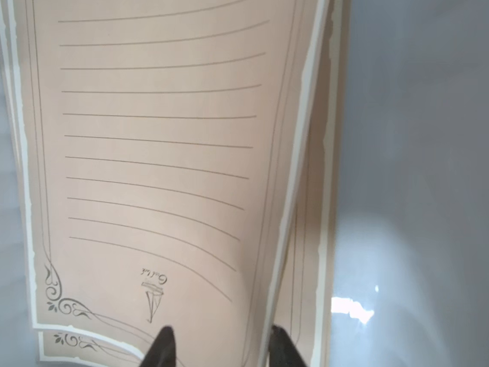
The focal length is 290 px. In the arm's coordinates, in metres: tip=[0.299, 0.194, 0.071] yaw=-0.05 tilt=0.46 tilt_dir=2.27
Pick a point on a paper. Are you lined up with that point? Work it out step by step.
Paper: pixel (159, 18)
Going straight down, the gripper lands at: (257, 268)
Offset right in the picture ~ -0.051 m
Offset up in the picture ~ 0.115 m
Picture right, in the arm's axes = (cos(yaw), sin(yaw)) = (cos(-0.05), sin(-0.05)) = (0.999, -0.050)
Picture up, in the arm's axes = (-sin(yaw), cos(yaw)) = (0.050, 0.999)
Move = offset right * picture right + offset up * picture up = -0.051 * (0.999, -0.050) + 0.115 * (0.050, 0.999) = (-0.045, 0.117) m
Goal = tip + move = (0.299, 0.194) + (-0.045, 0.117) = (0.254, 0.311) m
Length of the move = sqrt((-0.045)**2 + 0.117**2) = 0.125 m
Lined up (within 0.02 m)? 0.125 >= 0.02, so no
